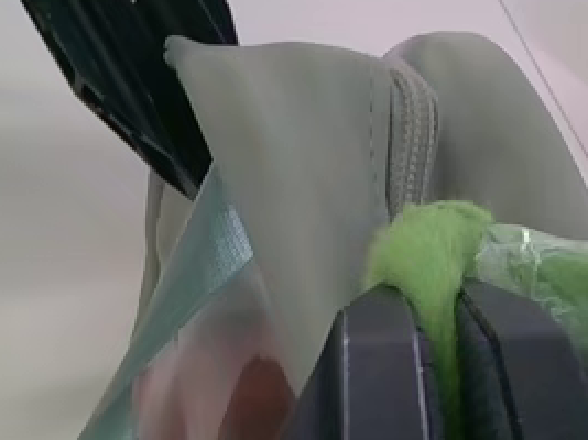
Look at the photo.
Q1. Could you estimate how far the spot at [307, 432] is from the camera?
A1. 2.7 inches

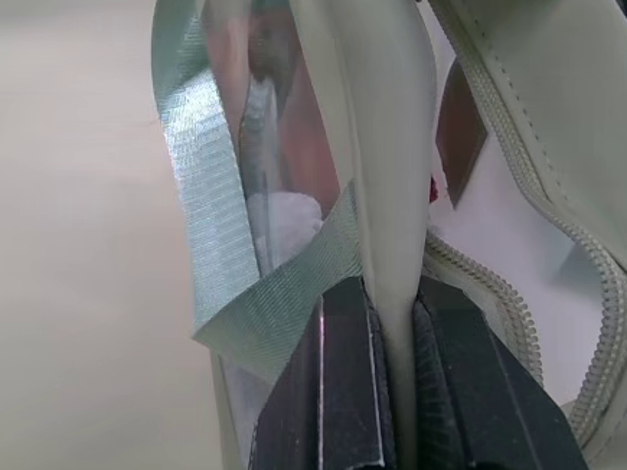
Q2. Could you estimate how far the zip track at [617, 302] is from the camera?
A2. 3.2 inches

